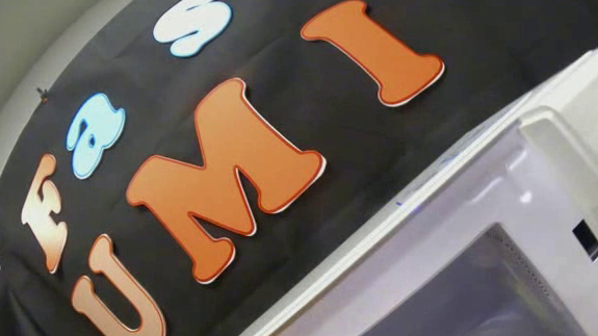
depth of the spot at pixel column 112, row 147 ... 27.8 inches
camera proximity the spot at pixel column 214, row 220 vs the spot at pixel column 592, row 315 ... the spot at pixel column 592, row 315
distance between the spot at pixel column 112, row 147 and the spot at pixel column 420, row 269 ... 30.7 inches
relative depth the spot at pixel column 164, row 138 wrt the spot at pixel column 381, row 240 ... 21.5 inches
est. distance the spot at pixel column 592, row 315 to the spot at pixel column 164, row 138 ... 28.4 inches
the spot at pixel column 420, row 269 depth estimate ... 4.5 inches
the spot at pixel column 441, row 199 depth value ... 4.5 inches
